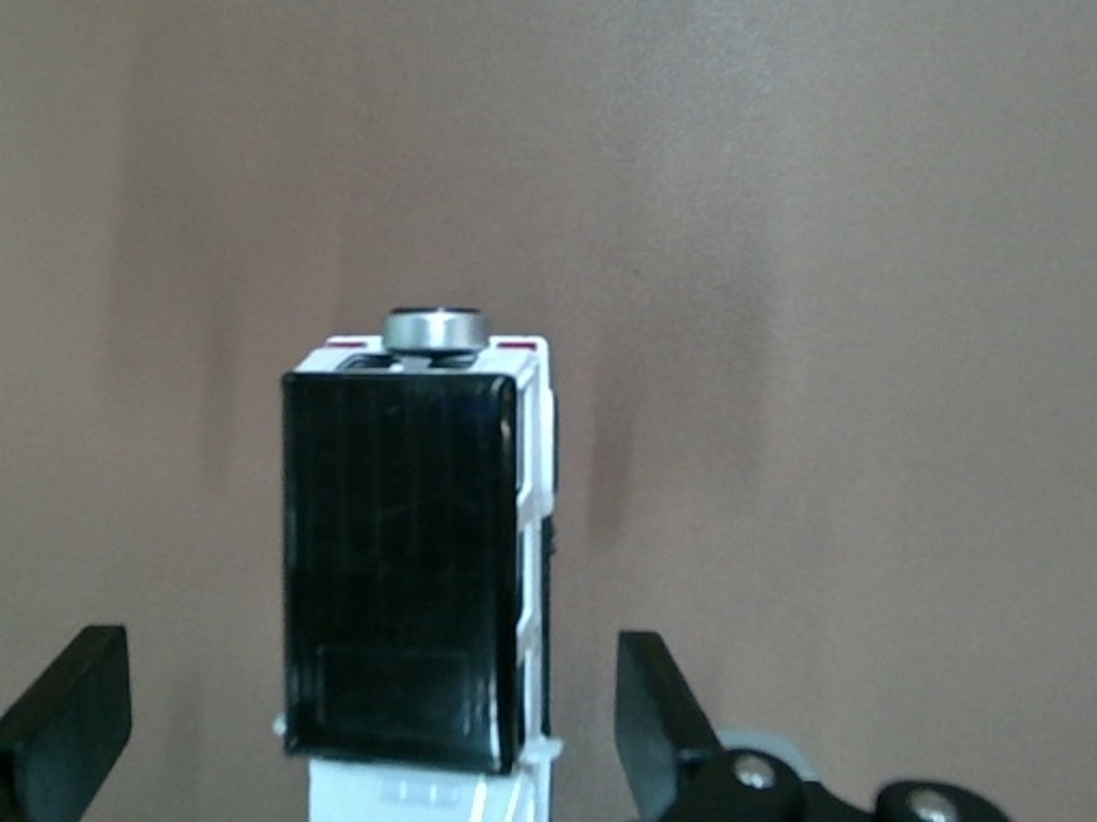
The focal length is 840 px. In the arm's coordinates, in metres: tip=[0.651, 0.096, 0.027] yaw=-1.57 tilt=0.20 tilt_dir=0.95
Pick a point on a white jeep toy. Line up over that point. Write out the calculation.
White jeep toy: pixel (426, 582)
Where the gripper would land: (380, 648)
Error right in the image ~ 0.015 m
Error up in the image ~ 0.022 m
Image right, in the arm's axes = (cos(yaw), sin(yaw)) = (cos(-1.57), sin(-1.57)) = (0.001, -1.000)
Image up, in the arm's axes = (-sin(yaw), cos(yaw)) = (1.000, 0.001)
Move = error right * image right + error up * image up = 0.015 * (0.001, -1.000) + 0.022 * (1.000, 0.001) = (0.022, -0.015) m
Target = tip + move = (0.651, 0.096) + (0.022, -0.015) = (0.673, 0.081) m
Distance to move = sqrt(0.022**2 + (-0.015)**2) = 0.027 m
Already lined up (within 0.02 m)? 0.027 >= 0.02, so no
